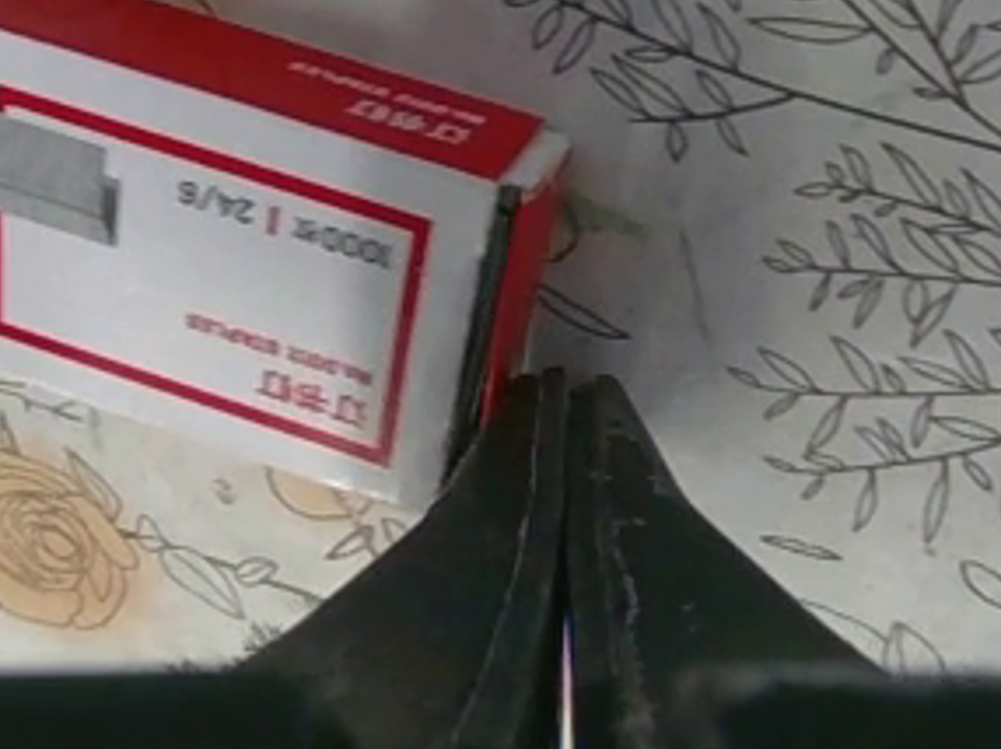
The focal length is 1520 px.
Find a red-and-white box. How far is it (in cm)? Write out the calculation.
Location: (208, 225)
Edge pixels: (92, 400), (209, 18)
Span in the image = sqrt((209 - 92)^2 + (400 - 18)^2) = 400 px
Real span ≈ 3.9 cm
Depth = focal length * real span / span in the image = 1520 * 3.9 / 400 = 14.8 cm
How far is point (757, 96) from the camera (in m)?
0.133
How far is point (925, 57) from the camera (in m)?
0.128
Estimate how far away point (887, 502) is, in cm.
14.8
